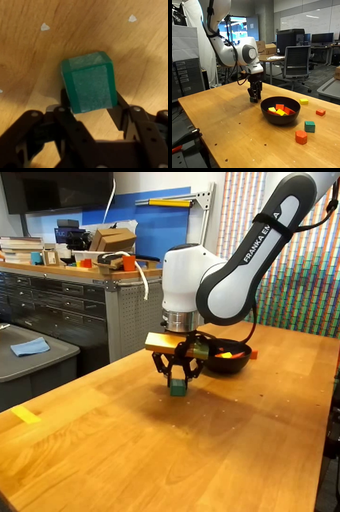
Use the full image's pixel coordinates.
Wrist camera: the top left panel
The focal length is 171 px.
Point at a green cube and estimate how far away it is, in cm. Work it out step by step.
Position in the image: (92, 85)
Endpoints: (84, 55), (93, 110)
Span in pixels = sqrt((93 - 84)**2 + (110 - 55)**2) = 56 px
Actual span ~ 4.7 cm
Depth = focal length * actual span / span in pixels = 171 * 4.7 / 56 = 14.4 cm
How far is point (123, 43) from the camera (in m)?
0.150
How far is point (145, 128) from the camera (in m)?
0.094
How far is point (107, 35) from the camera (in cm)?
14.6
